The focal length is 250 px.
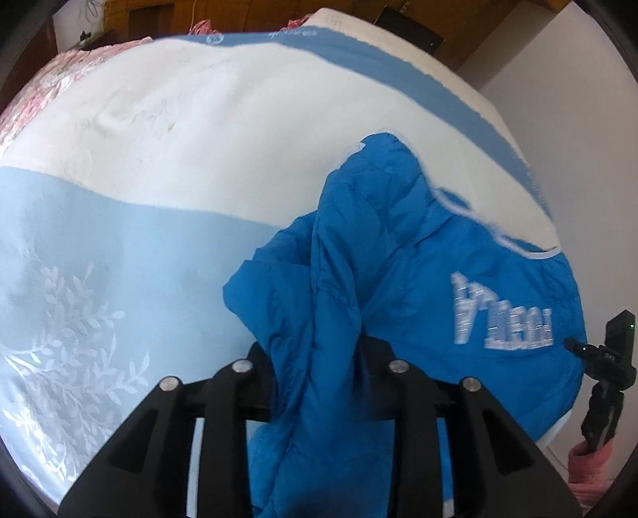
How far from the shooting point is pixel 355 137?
26.0 centimetres

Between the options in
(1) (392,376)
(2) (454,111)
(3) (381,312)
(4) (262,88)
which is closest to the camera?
(1) (392,376)

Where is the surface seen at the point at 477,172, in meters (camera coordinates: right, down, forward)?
(0.251, -0.148, 0.313)

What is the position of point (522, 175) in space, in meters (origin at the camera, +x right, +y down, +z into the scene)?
(0.441, -0.194, 0.372)

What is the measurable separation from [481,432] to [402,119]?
0.36 meters

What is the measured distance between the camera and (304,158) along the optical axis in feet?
0.76

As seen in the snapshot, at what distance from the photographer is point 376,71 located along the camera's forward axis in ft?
1.00

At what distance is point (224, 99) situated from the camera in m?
0.23

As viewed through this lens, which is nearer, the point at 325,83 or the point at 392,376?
the point at 392,376

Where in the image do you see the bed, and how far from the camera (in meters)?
(159, 159), 0.198 meters

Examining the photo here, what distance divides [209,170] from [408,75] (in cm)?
38.5

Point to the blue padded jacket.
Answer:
(418, 279)

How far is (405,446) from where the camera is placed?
46 millimetres

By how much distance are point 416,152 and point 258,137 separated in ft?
0.63

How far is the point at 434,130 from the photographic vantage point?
0.996 feet

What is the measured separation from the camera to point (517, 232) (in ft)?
1.03

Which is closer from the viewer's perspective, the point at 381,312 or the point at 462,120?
the point at 381,312

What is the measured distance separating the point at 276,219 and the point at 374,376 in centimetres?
15.9

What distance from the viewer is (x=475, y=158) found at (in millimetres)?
320
